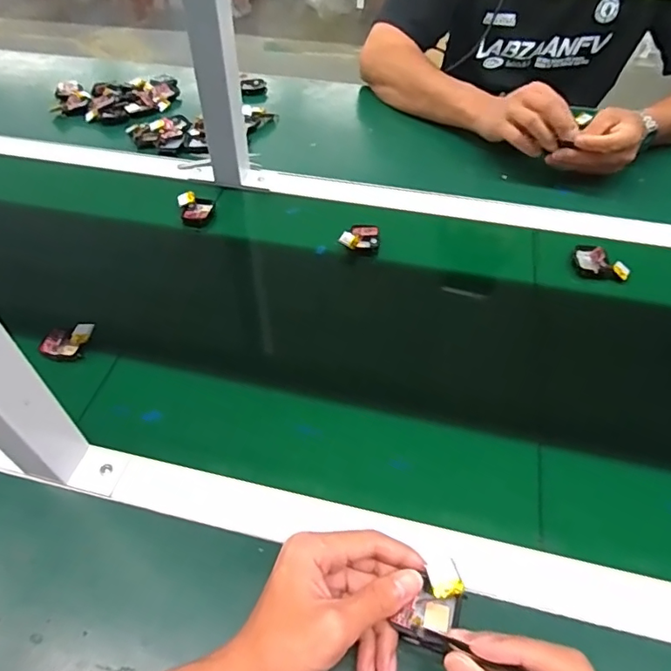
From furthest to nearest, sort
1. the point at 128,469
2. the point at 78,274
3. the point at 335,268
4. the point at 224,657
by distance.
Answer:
1. the point at 78,274
2. the point at 335,268
3. the point at 128,469
4. the point at 224,657

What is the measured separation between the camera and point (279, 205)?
2.220 ft

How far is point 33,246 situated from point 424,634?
2.112 ft

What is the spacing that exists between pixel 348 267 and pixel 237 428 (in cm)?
24.3

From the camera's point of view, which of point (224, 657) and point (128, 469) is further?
point (128, 469)

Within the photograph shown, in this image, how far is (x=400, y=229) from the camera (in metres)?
0.648

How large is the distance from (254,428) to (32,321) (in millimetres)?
400

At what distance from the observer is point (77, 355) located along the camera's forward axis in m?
0.501

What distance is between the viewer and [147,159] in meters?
0.722

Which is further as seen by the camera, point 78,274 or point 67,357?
point 78,274

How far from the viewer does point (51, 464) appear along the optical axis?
0.396 m

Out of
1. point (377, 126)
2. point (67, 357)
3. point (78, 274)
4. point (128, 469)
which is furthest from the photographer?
point (377, 126)

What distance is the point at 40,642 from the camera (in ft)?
1.124

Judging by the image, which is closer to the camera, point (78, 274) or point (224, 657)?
point (224, 657)

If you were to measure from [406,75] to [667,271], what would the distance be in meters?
0.464

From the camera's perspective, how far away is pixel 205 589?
0.373 m

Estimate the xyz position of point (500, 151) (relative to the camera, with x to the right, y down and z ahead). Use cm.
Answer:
(23.3, -26.2, 74.5)

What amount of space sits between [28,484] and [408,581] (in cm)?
31.9

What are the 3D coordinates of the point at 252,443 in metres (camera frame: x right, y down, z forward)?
(-0.083, 0.106, 0.500)

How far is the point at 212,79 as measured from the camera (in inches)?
22.90

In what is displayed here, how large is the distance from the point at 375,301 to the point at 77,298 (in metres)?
0.424

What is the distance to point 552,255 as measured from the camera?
60.9 centimetres

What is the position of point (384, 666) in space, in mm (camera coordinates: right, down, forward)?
(30, 205, 315)
